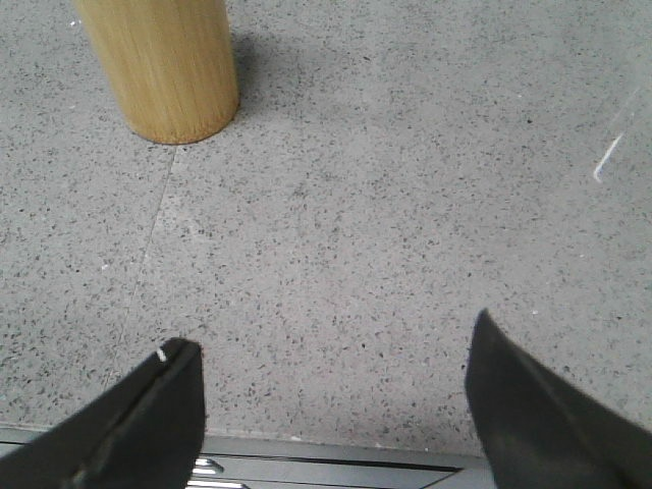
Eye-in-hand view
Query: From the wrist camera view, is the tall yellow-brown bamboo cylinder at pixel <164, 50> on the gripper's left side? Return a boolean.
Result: True
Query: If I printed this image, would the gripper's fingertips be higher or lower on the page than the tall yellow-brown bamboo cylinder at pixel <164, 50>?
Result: Lower
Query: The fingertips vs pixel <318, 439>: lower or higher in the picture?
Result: Higher
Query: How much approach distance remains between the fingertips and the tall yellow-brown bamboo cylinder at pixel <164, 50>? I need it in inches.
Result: 7.5in
